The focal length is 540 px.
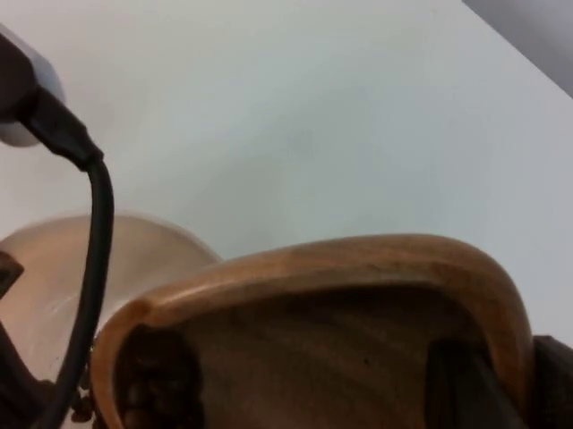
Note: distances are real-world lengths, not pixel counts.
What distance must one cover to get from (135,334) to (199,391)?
0.79 inches

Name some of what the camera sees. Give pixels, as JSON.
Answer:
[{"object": "bowl", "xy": [54, 269]}]

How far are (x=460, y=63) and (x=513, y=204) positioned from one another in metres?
0.141

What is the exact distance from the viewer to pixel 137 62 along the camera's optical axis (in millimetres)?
451

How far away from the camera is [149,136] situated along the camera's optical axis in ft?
1.439

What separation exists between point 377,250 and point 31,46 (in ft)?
1.388

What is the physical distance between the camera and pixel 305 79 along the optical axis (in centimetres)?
47.8

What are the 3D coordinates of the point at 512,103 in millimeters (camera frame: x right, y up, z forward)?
(212, 119, 515)

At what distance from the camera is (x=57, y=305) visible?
38.8 cm

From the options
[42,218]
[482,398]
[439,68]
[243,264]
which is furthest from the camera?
[439,68]

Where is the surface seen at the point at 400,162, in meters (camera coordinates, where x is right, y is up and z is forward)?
(0.101, 0.059, 0.477)

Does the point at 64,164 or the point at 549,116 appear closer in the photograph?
the point at 64,164

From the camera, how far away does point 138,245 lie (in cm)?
41.2

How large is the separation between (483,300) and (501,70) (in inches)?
18.91

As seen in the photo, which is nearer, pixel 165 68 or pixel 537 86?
pixel 165 68

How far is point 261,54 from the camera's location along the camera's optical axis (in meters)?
0.475

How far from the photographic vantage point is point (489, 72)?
51.8 cm

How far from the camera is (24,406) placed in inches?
7.17
